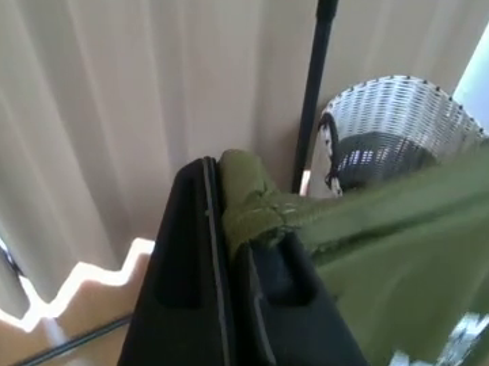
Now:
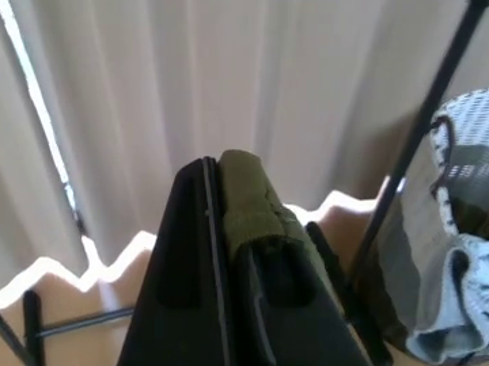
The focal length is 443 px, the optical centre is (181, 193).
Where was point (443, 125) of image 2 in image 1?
[328, 122]
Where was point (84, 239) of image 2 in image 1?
[22, 279]
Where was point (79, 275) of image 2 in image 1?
[20, 317]
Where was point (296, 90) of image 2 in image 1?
[198, 106]
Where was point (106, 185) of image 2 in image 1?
[32, 223]
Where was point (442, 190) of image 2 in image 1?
[334, 180]
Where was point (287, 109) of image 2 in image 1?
[193, 125]
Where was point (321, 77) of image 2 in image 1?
[218, 92]
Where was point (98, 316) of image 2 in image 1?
[46, 353]
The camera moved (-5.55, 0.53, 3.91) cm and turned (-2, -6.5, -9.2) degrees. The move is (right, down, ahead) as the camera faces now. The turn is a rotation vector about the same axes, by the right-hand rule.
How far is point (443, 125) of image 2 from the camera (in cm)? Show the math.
Same point in image 1: (328, 122)
Lens distortion: small
Corrected for the turn = (328, 122) rotated by (2, 6.5, 9.2) degrees = (398, 132)
Parallax in x = 398 - 443 = -45 px
Pixels from centre = 398 - 181 = 217 px
Depth = (focal length × move right - pixels from centre × move ahead) / parallax = (443 × (-5.55) - 217 × 3.91) / (-45) = (-2458.65 - 848.47) / (-45) = -3307.12 / (-45) = 73.5 cm
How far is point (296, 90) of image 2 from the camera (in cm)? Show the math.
Same point in image 1: (198, 106)
Lens distortion: small
Corrected for the turn = (198, 106) rotated by (2, 6.5, 9.2) degrees = (264, 97)
Parallax in x = 264 - 296 = -32 px
Pixels from centre = 264 - 181 = 83 px
Depth = (focal length × move right - pixels from centre × move ahead) / parallax = (443 × (-5.55) - 83 × 3.91) / (-32) = (-2458.65 - 324.53) / (-32) = -2783.18 / (-32) = 87.0 cm
